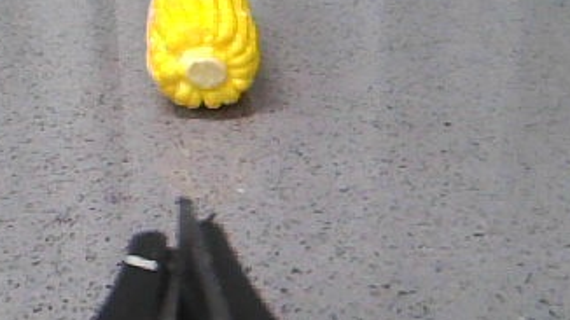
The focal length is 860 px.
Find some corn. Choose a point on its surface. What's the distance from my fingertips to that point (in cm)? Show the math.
Where the fingertips would meet: at (187, 294), depth ≈ 11.7 cm
Corn: at (205, 27), depth ≈ 36.9 cm
Forward = object depth − fingertip depth = 36.9 − 11.7 = 25.2 cm
Right of the fingertips ≈ 1.4 cm
Down from the fingertips ≈ -4.5 cm
Distance = √(forward² + right² + down²) = √(25.2² + 1.4² + (-4.5)²) = 25.6 cm
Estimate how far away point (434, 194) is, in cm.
31.4
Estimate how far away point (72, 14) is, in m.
0.514
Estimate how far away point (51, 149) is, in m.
0.360
